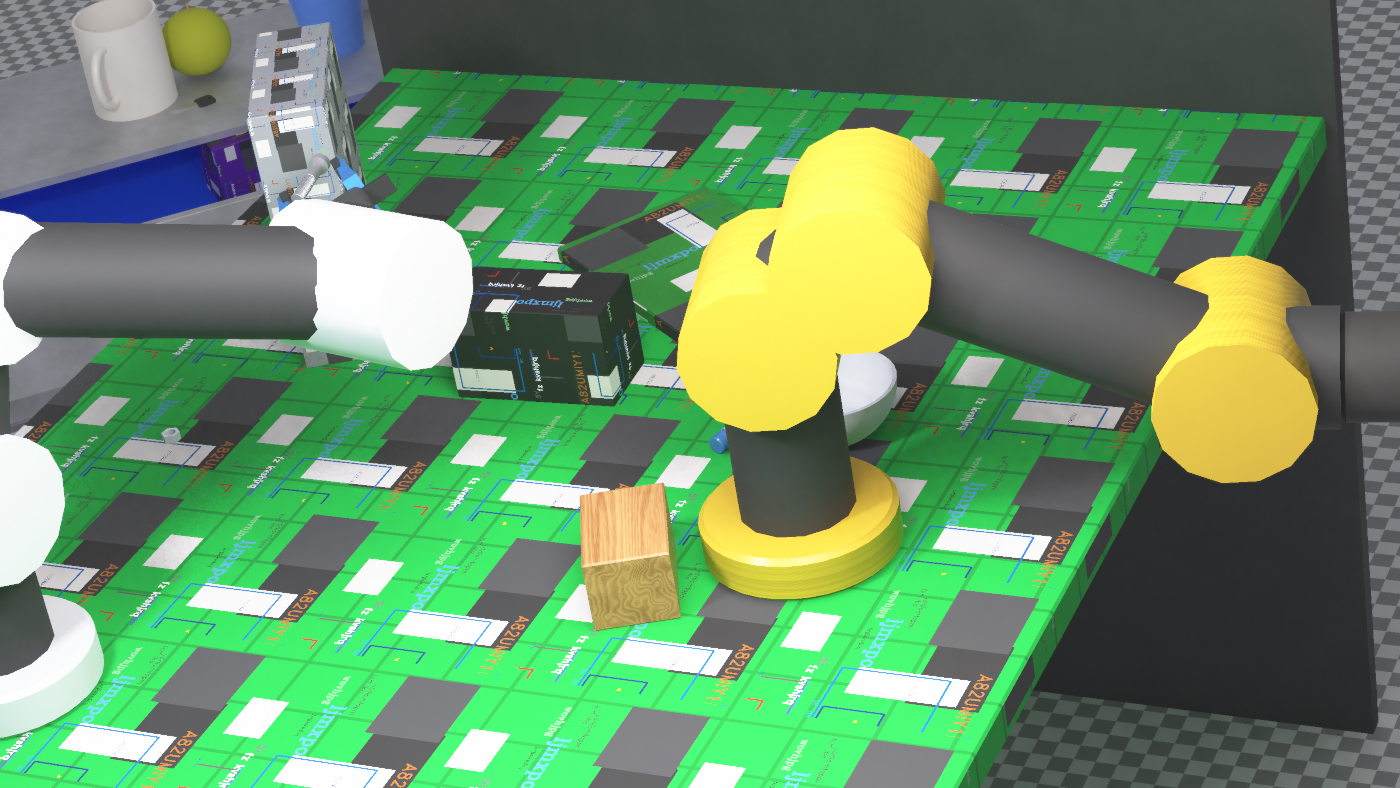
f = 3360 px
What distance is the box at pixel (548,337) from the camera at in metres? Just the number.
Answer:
2.56
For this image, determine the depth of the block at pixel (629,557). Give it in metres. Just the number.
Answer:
2.29
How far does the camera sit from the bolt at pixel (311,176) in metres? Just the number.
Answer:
2.54
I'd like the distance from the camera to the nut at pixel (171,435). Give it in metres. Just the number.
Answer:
2.62
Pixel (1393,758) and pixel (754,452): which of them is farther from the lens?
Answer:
pixel (1393,758)
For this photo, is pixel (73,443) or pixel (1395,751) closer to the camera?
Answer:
pixel (73,443)
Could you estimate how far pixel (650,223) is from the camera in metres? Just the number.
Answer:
2.80
